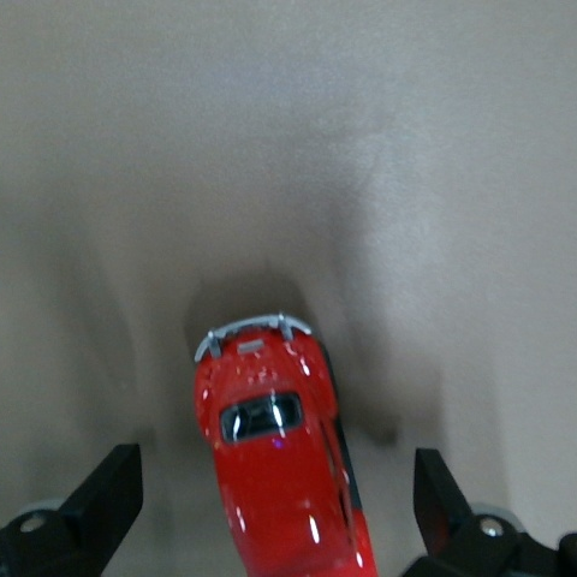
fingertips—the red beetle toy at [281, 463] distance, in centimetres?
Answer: 4 cm
